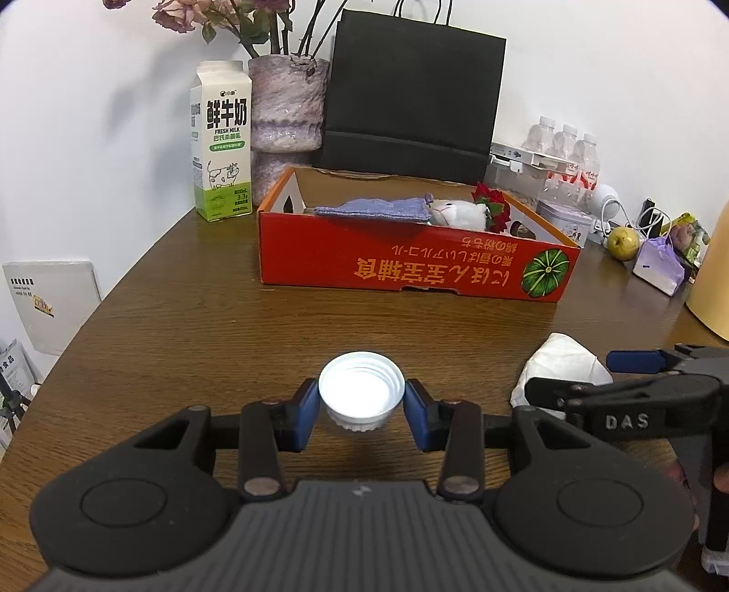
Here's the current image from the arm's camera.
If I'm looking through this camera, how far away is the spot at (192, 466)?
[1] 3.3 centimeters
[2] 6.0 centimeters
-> [2] 6.0 centimeters
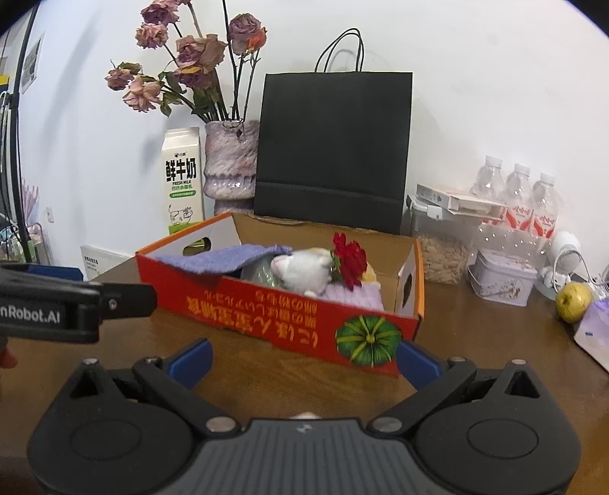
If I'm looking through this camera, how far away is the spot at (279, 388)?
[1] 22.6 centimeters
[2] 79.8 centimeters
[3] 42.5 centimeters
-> [1] 22.6 centimeters
